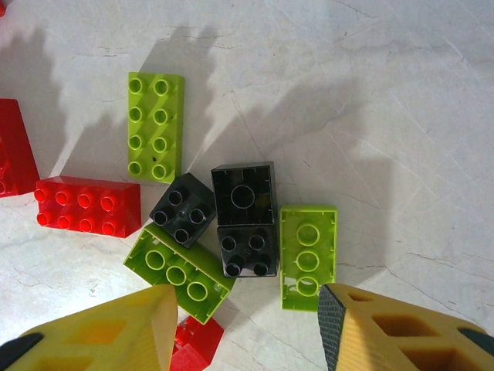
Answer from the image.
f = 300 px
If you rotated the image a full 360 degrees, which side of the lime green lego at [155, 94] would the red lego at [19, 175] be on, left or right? left
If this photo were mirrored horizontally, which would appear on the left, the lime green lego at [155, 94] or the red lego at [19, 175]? the lime green lego
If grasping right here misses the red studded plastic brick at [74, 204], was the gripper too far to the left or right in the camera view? right
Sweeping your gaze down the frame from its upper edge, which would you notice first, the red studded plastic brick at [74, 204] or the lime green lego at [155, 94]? the lime green lego
